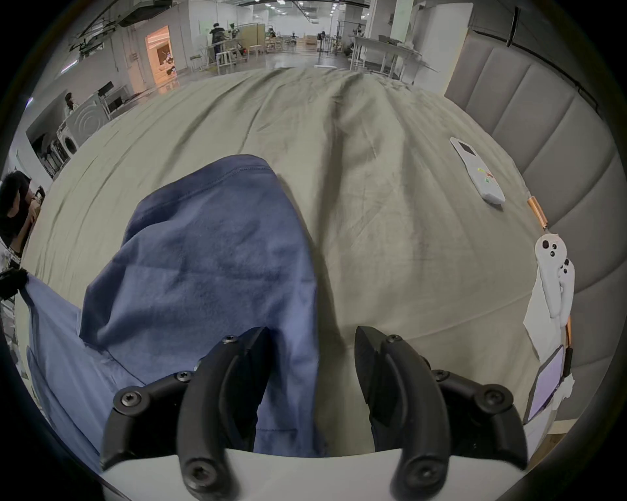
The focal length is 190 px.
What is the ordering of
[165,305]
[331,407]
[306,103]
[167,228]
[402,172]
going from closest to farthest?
[331,407], [165,305], [167,228], [402,172], [306,103]

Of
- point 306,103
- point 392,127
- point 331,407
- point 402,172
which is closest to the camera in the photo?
point 331,407

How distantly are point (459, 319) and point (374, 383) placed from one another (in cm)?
8.7

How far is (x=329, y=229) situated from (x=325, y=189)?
38 millimetres

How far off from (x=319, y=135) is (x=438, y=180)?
141 mm

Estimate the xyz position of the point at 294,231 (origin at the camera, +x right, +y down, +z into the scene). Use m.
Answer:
(-0.014, -0.014, 0.129)

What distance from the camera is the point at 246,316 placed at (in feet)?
0.372

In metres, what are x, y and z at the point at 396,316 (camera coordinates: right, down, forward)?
(0.053, 0.042, 0.106)

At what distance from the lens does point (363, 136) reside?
0.188 meters

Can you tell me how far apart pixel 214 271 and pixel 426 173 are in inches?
8.84

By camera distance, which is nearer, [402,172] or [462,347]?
[462,347]

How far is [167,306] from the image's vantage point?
0.339 feet

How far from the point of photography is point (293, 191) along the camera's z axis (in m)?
0.143

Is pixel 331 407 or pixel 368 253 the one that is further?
pixel 368 253

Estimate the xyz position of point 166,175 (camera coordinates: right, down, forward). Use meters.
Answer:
(-0.161, -0.083, 0.150)

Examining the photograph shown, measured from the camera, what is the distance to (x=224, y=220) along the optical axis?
0.136 metres

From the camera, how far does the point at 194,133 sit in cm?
18.7

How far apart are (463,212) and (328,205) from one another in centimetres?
14.7

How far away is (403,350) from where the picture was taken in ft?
0.242

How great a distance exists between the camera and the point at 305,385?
0.289 feet

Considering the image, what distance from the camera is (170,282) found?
0.114m

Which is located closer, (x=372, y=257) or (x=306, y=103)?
(x=372, y=257)

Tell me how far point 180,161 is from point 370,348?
0.248m
